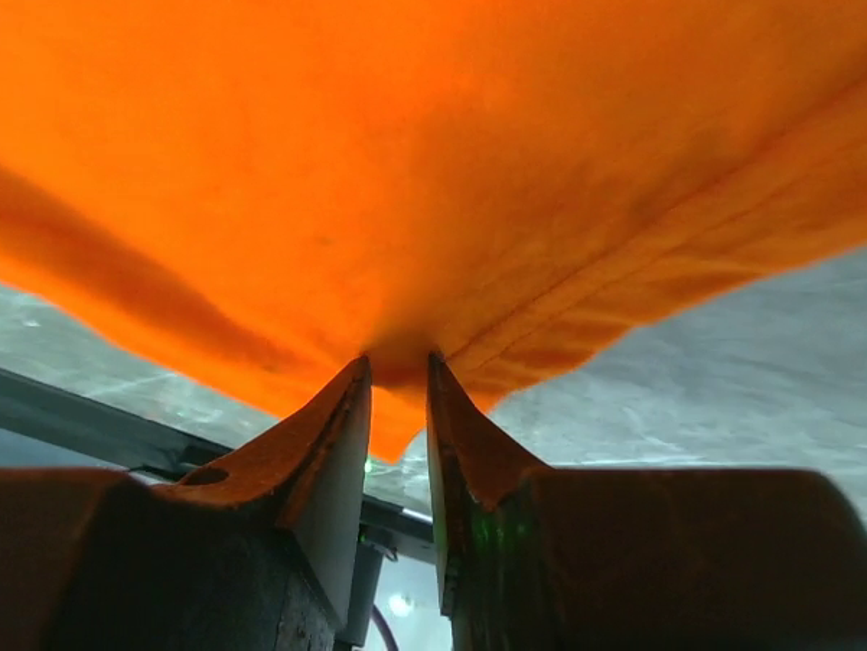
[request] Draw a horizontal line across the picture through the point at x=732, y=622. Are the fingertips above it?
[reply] Yes.
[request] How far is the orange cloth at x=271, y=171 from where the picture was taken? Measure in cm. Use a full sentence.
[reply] The orange cloth is at a depth of 10.0 cm.
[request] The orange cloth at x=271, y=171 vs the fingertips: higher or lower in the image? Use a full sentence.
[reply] The orange cloth at x=271, y=171 is higher in the image.
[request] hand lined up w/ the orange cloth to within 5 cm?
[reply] No
